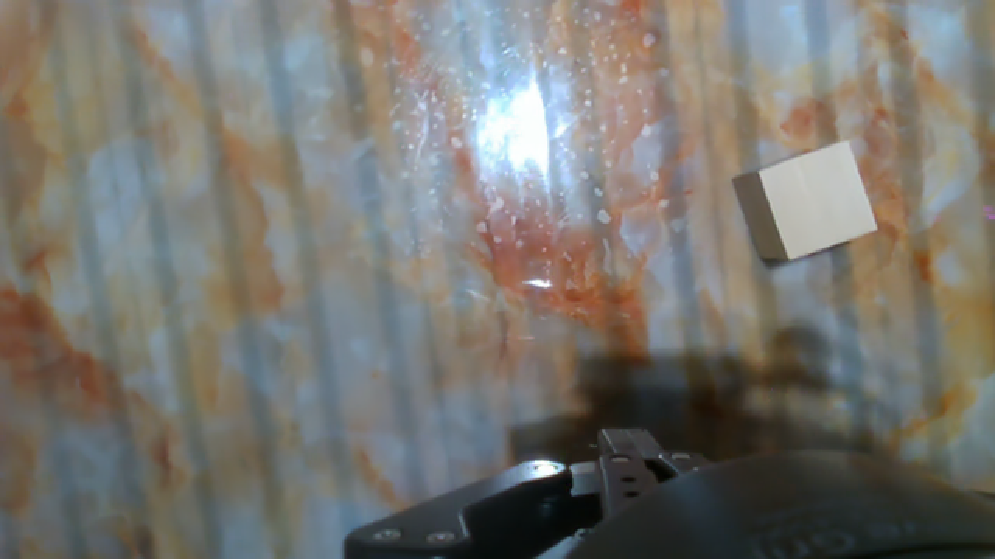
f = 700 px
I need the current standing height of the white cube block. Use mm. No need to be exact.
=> about 49 millimeters
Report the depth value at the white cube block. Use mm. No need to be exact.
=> about 368 millimeters
